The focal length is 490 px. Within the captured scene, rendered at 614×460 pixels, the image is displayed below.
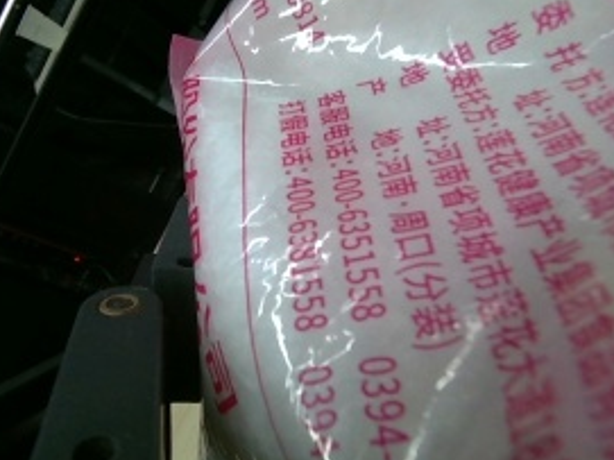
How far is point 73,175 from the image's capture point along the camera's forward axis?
1521mm

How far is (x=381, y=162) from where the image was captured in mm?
72

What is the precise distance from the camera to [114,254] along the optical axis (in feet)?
5.905

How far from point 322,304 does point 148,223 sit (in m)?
1.732

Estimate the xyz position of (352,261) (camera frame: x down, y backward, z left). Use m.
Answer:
(0.004, -0.066, -0.006)

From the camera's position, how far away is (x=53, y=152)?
4.868 ft

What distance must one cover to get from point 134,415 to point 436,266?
0.135ft

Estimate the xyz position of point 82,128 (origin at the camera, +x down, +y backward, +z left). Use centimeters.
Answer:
(-32.0, -148.5, 70.4)

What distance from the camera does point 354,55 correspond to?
8.0 cm

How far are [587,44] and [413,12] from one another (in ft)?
0.082

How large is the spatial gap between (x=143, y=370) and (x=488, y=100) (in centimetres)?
6.2

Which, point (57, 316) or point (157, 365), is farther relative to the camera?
point (57, 316)

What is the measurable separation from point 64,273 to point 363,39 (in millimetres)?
1854

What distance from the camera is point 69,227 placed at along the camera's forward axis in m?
1.674

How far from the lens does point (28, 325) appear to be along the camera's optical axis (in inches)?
59.03

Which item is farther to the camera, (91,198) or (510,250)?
(91,198)

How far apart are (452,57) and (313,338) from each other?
48 millimetres

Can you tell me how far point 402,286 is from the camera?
0.063m

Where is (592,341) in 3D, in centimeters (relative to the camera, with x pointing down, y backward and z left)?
(1.2, -5.8, -3.2)

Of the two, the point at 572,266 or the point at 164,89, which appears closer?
the point at 572,266

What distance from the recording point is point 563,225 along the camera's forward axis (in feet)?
0.211
